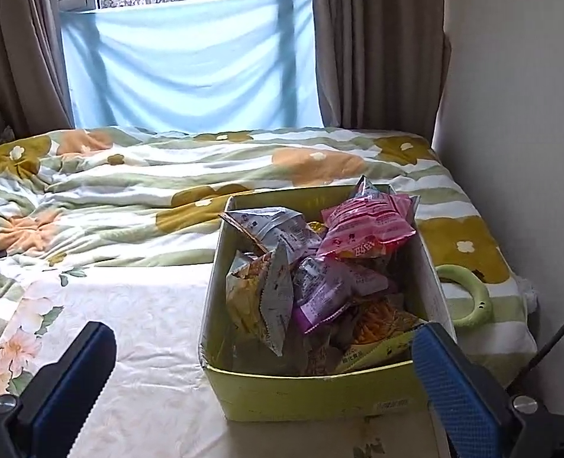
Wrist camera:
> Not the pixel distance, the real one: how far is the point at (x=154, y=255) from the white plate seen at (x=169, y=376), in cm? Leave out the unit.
not in frame
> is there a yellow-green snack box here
yes
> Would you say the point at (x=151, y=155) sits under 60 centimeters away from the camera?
no
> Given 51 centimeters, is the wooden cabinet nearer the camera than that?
not in this picture
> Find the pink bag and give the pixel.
(x=370, y=227)
